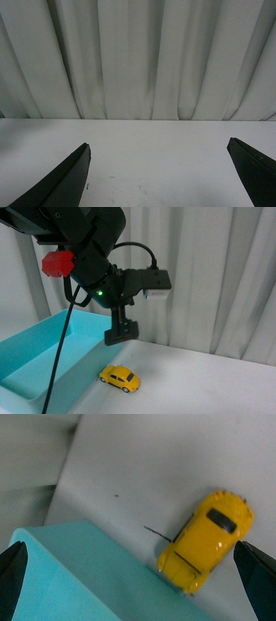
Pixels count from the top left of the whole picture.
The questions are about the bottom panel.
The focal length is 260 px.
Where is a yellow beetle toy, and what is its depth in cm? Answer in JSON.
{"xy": [206, 540], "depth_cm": 21.7}
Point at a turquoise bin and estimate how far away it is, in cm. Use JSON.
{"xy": [91, 588], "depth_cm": 20.8}
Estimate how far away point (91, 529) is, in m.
0.310
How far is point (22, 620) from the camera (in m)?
0.367
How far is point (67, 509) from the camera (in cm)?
34.7
